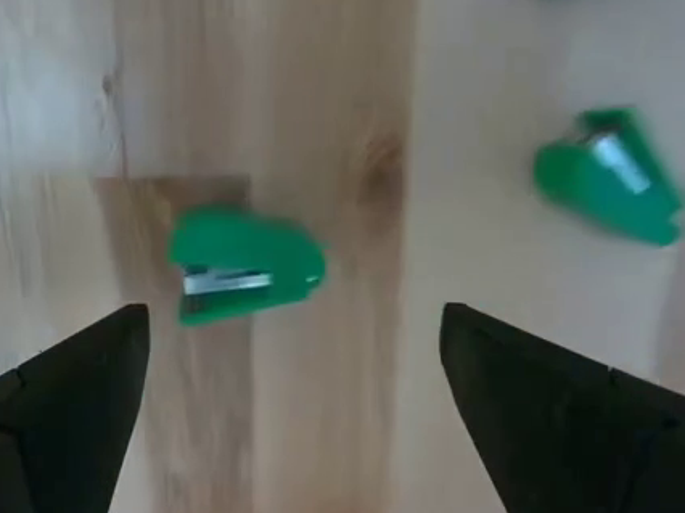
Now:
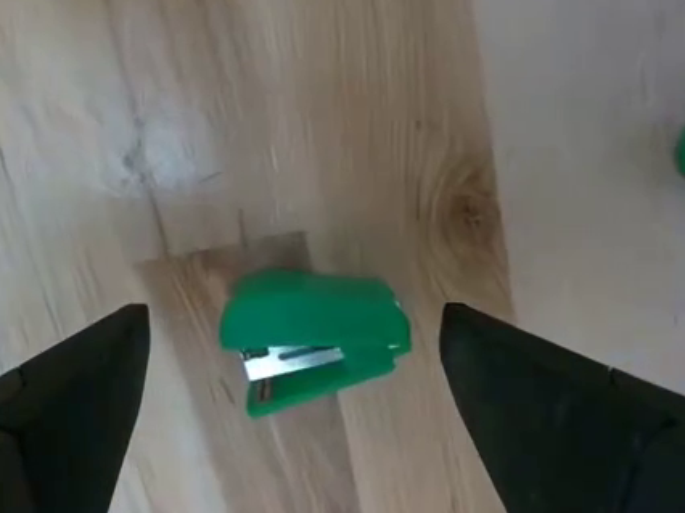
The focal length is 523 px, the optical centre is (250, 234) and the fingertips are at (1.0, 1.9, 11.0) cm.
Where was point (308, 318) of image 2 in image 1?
[247, 246]
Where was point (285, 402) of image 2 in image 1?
[209, 317]
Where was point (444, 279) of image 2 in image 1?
[353, 233]
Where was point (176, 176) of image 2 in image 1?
[145, 107]
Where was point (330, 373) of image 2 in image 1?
[253, 296]
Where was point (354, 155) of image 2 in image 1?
[302, 118]
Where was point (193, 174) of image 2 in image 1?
[162, 109]
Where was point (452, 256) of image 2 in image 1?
[364, 216]
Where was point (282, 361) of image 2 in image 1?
[217, 280]
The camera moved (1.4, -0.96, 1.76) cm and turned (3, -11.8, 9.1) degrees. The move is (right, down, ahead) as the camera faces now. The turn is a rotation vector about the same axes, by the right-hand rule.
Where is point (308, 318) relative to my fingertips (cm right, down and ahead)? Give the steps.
Same point in image 1: (247, 246)
Lens distortion: small
Without the rotation = (247, 246) rotated by (-3, 11.8, -9.1) degrees = (360, 266)
Shift in x = 360 − 308 = 52 px
Pixels from centre = 360 − 250 = 110 px
Depth = (focal length × move right − pixels from centre × move ahead) / shift = (523 × 1.4 − 110 × 1.76) / 52 = (732.2 − 193.6) / 52 = 538.6 / 52 = 10.4 cm
Right of the camera = (x − centre x) × depth / focal length = (308 − 250) × 10.4 / 523 = 1.2 cm
Down from the camera = (y − centre y) × depth / focal length = (318 − 234) × 10.4 / 523 = 1.7 cm
From the fingertips = (right, down, depth) − fingertips = (1.2, 1.7, 10.4) − (1.0, 1.9, 11.0) = (0.2, -0.2, -0.6) cm
Would closing now pinch that exact spot? yes
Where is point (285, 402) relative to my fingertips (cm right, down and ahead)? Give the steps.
Same point in image 1: (209, 317)
Lens distortion: small
Without the rotation = (209, 317) rotated by (-3, 11.8, -9.1) degrees = (333, 343)
Shift in y = 343 − 402 = -59 px
Pixels from centre = 343 − 234 = 109 px
Depth = (focal length × move down − pixels from centre × move ahead) / shift = (523 × (-0.96) − 109 × 1.76) / (-59) = (-502.08 − 191.84) / (-59) = -693.92 / (-59) = 11.8 cm
Right of the camera = (x − centre x) × depth / focal length = (285 − 250) × 11.8 / 523 = 0.8 cm
Down from the camera = (y − centre y) × depth / focal length = (402 − 234) × 11.8 / 523 = 3.8 cm
From the fingertips = (right, down, depth) − fingertips = (0.8, 3.8, 11.8) − (1.0, 1.9, 11.0) = (-0.2, 1.9, 0.8) cm
Would closing now pinch that exact spot? no
